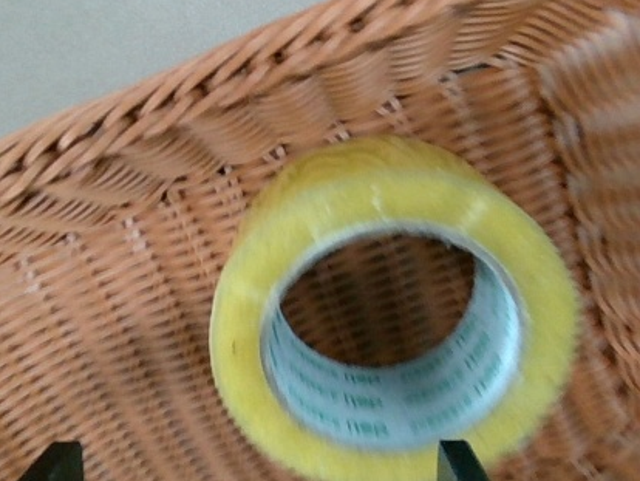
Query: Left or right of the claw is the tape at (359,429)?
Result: right
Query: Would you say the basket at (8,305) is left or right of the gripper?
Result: left
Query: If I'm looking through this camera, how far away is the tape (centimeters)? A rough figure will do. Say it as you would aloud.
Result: twenty centimetres
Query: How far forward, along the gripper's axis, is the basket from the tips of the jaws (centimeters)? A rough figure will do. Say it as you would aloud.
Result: seven centimetres
